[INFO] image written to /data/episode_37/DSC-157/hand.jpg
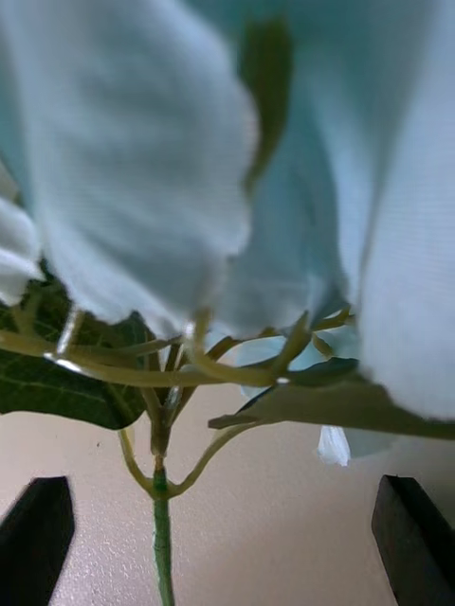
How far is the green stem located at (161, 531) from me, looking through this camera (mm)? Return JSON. {"answer_mm": 174}
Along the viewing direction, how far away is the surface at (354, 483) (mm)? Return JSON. {"answer_mm": 115}
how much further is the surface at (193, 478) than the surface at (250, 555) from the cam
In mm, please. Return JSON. {"answer_mm": 23}
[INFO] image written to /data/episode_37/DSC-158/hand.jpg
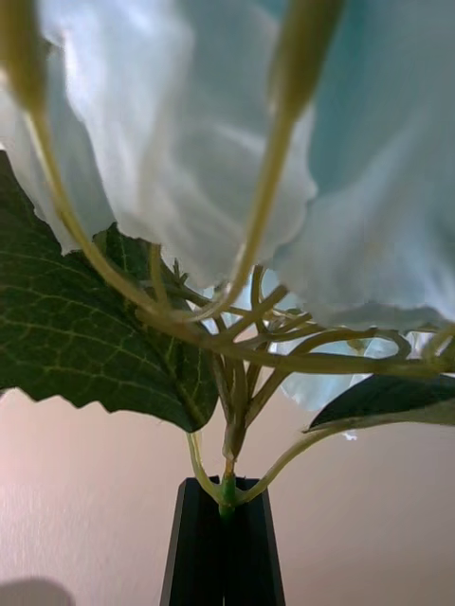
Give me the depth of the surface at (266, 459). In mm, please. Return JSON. {"answer_mm": 172}
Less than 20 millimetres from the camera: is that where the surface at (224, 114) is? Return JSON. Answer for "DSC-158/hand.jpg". {"answer": false}
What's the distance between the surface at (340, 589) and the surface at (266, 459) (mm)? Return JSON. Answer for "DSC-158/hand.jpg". {"answer_mm": 54}
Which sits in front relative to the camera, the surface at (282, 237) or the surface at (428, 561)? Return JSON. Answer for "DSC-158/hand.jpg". {"answer": "surface at (282, 237)"}
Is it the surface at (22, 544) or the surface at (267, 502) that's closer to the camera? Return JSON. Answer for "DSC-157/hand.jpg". {"answer": "surface at (22, 544)"}
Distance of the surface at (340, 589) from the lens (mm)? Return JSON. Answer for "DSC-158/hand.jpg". {"answer_mm": 136}
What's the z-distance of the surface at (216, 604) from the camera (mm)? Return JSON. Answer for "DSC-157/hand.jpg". {"answer_mm": 149}
